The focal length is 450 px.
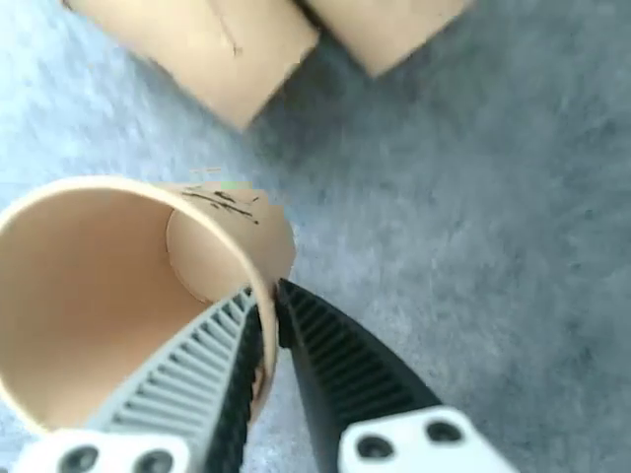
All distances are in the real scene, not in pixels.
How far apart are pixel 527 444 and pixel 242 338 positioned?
0.239m

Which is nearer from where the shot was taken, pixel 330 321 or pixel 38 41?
pixel 330 321

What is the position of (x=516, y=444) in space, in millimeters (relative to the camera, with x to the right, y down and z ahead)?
(124, 126, 266)

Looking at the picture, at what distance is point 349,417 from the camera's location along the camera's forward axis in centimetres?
8.3

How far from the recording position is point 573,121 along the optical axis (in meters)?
0.216

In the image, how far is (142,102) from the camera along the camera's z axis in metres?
0.219

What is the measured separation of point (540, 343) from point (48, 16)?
301 mm

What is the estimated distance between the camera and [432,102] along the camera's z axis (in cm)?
21.6

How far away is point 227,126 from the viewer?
22.2 centimetres

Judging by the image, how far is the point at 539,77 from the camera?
211mm

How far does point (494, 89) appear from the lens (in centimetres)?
21.4

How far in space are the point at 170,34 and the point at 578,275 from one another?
0.737 feet

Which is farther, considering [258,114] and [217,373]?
[258,114]

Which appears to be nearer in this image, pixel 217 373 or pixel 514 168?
pixel 217 373

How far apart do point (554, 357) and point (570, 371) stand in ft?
0.044

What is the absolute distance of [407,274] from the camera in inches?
9.38

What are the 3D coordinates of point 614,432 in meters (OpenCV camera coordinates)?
(0.184, 0.119, 0.265)
